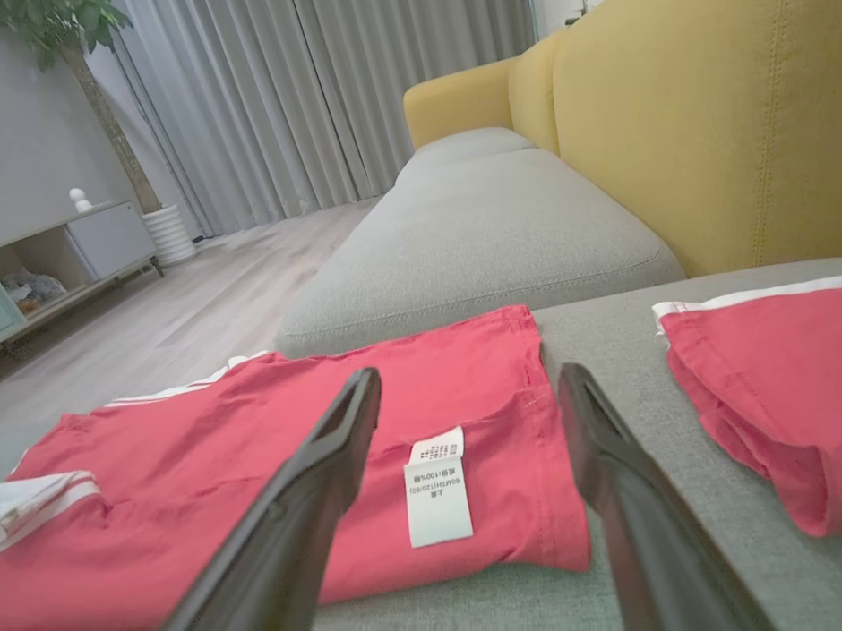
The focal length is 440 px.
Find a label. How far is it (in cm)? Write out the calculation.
Location: (436, 488)
Opposite edges: (406, 490), (464, 484)
Size in the image = sqrt((464 - 406)^2 + (490 - 484)^2) = 58 px
Physical size ≈ 2.6 cm
Distance = focal length * physical size / size in the image = 440 * 2.6 / 58 = 19.7 cm
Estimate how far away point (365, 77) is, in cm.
315.6
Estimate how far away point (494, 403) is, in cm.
25.5
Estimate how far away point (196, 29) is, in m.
3.001
